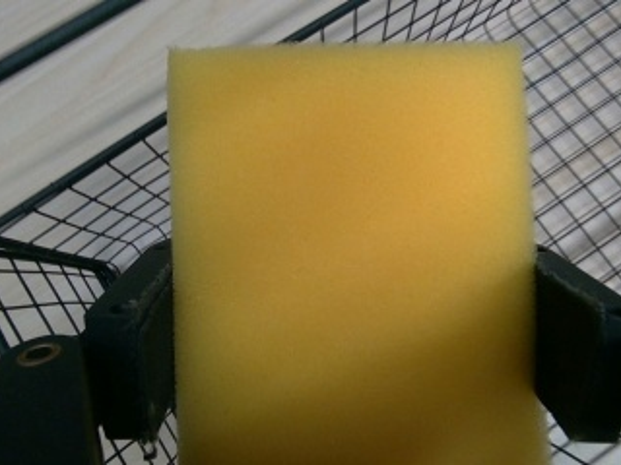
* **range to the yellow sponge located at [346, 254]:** 77 millimetres
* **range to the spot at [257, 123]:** 76 millimetres
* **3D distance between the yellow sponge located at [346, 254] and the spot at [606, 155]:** 175 millimetres
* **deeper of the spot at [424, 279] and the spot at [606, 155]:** The spot at [606, 155]
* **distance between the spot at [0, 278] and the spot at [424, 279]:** 208 millimetres
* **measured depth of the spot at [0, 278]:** 198 millimetres
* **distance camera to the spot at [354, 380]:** 77 millimetres
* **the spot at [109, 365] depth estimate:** 66 millimetres
